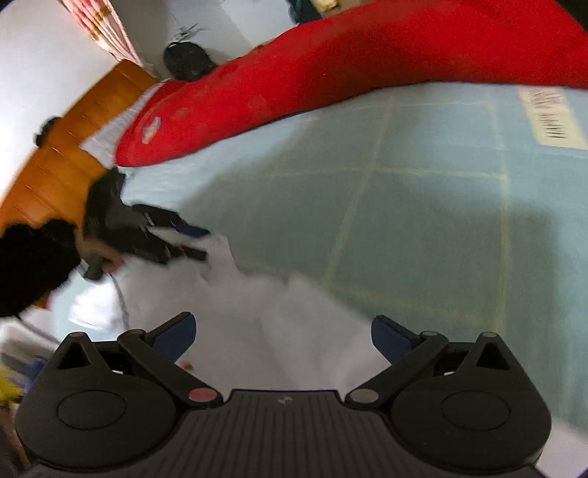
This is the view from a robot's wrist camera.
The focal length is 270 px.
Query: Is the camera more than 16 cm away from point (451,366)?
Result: No.
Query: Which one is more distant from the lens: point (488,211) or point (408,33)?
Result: point (408,33)
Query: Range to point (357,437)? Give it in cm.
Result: 4.4
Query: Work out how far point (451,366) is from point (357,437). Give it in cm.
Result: 5.2
